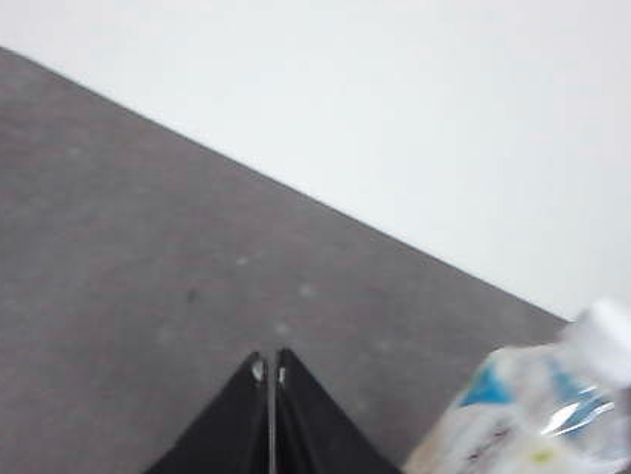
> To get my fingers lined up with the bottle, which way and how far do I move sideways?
Right 97 mm.
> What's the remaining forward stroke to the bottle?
109 mm.
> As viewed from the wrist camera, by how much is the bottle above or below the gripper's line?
Down 103 mm.
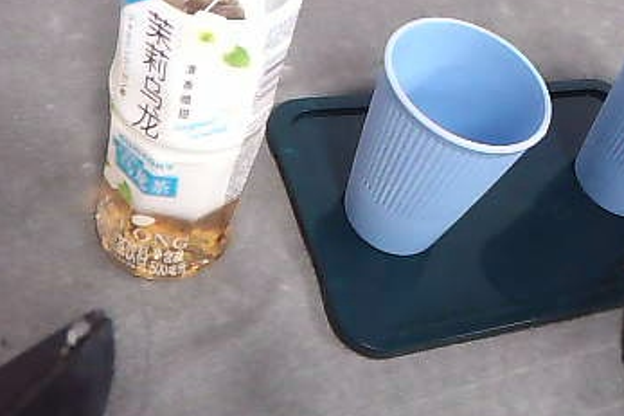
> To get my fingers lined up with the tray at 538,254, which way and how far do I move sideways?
Right 94 mm.
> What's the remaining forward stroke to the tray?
303 mm.
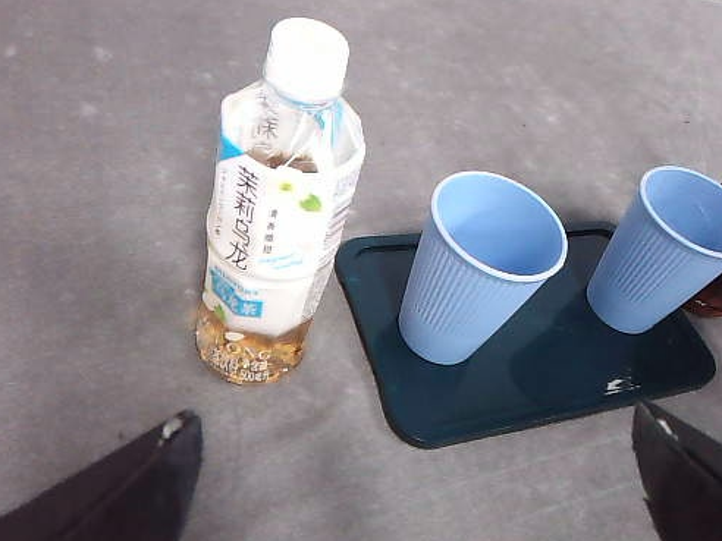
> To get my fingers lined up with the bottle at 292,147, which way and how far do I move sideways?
Left 51 mm.
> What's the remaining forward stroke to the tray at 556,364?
302 mm.
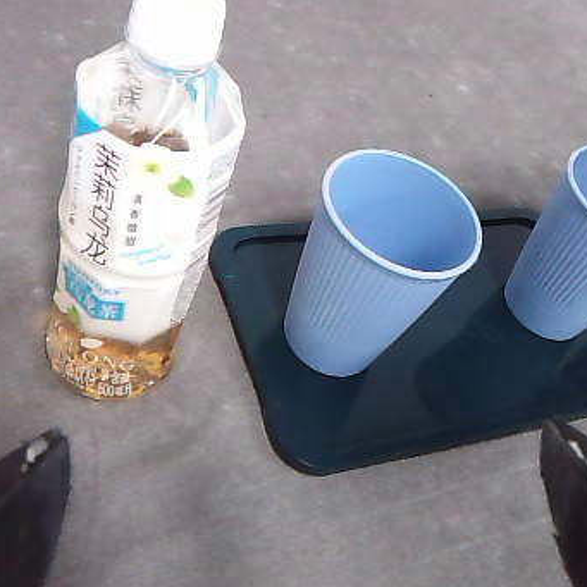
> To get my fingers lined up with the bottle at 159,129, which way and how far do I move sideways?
Left 52 mm.
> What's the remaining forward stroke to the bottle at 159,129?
160 mm.
